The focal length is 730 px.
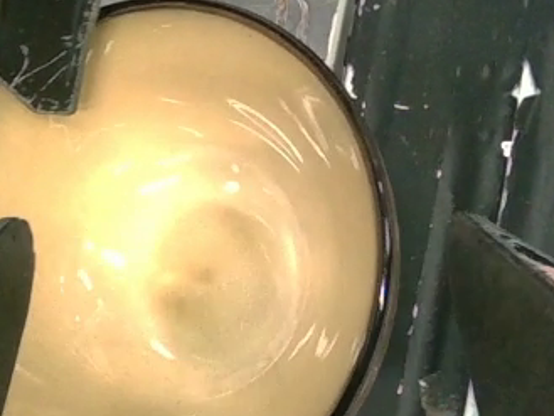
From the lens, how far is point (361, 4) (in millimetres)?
255

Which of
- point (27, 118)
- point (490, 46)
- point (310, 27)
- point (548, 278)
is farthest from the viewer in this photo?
point (310, 27)

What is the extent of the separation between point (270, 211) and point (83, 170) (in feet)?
0.181

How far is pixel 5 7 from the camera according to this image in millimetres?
168

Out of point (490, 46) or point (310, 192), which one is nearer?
point (310, 192)

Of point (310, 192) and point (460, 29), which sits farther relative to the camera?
point (460, 29)

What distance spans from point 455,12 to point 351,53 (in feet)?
0.124

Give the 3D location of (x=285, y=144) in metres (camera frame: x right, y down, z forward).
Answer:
(0.002, -0.017, 0.192)

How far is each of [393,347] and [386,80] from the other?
88 mm

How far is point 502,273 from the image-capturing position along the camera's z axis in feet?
0.393

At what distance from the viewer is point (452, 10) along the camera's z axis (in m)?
0.241

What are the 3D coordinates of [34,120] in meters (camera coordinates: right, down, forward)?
(-0.068, -0.025, 0.201)

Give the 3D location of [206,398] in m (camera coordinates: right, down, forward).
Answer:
(-0.019, 0.051, 0.201)

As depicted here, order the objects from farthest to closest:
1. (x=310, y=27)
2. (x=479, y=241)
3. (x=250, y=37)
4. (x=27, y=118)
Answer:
(x=310, y=27) → (x=27, y=118) → (x=250, y=37) → (x=479, y=241)

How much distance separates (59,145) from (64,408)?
71 millimetres

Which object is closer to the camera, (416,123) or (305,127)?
(305,127)

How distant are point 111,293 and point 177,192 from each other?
35mm

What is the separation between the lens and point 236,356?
0.208 m

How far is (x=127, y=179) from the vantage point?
0.211m

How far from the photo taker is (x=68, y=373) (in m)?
0.200

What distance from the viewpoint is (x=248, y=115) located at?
0.195m

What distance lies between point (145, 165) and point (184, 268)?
3.2cm

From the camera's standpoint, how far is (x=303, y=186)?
0.634 feet
